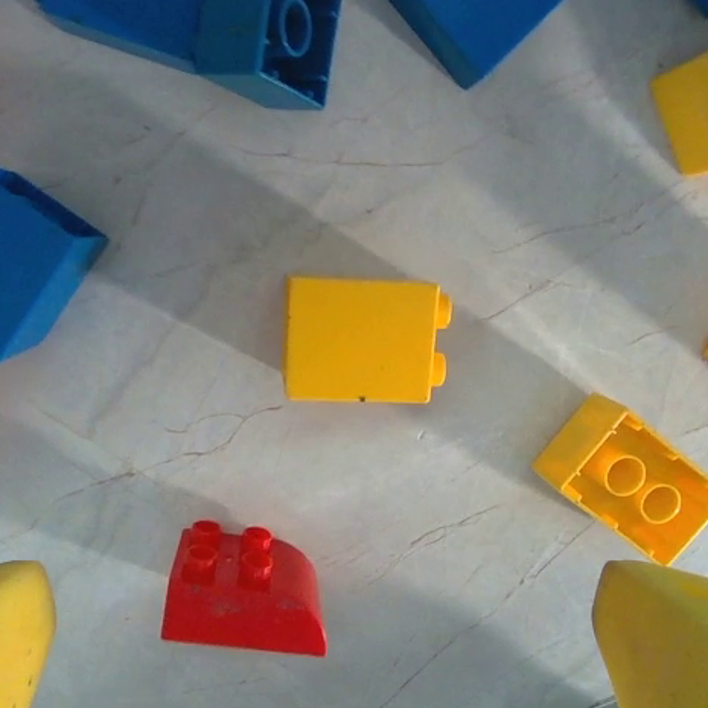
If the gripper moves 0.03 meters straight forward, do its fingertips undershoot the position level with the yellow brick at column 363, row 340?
yes
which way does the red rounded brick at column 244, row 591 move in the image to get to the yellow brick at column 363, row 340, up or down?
up
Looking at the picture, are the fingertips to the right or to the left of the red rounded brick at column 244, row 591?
right
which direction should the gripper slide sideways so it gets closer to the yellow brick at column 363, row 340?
right
